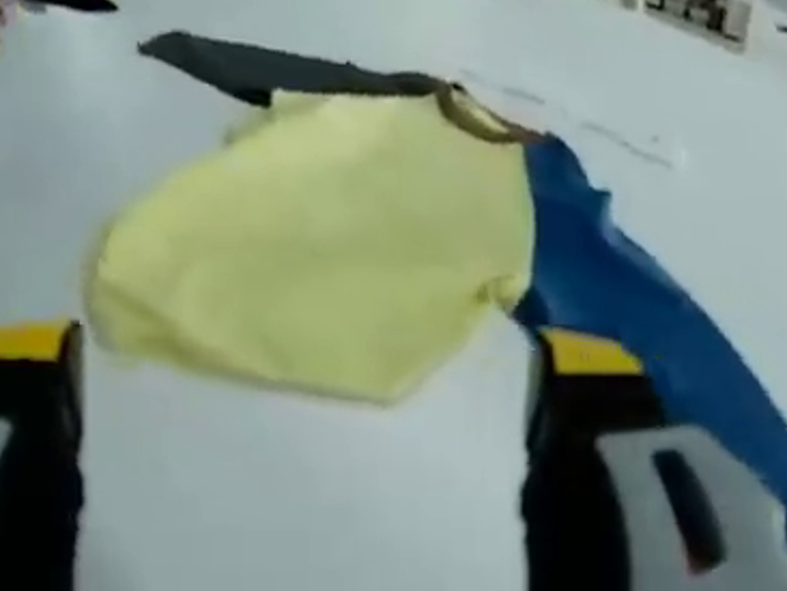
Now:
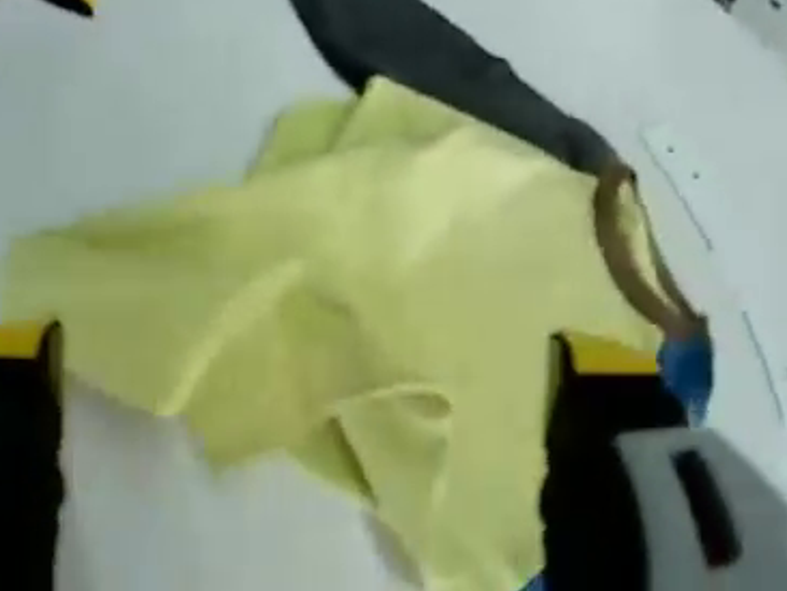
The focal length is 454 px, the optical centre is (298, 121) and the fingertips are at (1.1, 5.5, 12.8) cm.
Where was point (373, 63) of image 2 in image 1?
[266, 86]
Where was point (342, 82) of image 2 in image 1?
[253, 105]
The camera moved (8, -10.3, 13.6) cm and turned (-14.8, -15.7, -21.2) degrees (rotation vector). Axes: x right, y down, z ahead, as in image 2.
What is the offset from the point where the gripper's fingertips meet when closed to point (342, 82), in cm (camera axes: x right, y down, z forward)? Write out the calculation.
In image 1: (253, 105)
Lens distortion: small
With the camera's turn undone = (253, 105) rotated by (14.8, 15.7, 21.2) degrees = (409, -8)
Parallax in y = -8 - 82 = -90 px
Pixels from centre = -8 - 121 = -129 px
Depth = (focal length · move down - pixels from centre · move ahead) / parallax = (454 · (-10.3) - (-129) · 13.6) / (-90) = (-4676.2 - (-1754.4)) / (-90) = -2921.8 / (-90) = 32.5 cm
Right of the camera = (x - centre x) · depth / focal length = (342 - 298) · 32.5 / 454 = 3.1 cm
Down from the camera = (y - centre y) · depth / focal length = (82 - 121) · 32.5 / 454 = -2.8 cm
Offset = (right, down, depth) - fingertips = (3.1, -2.8, 32.5) - (1.1, 5.5, 12.8) = (2.0, -8.3, 19.7) cm
Would closing now pinch that exact spot? no
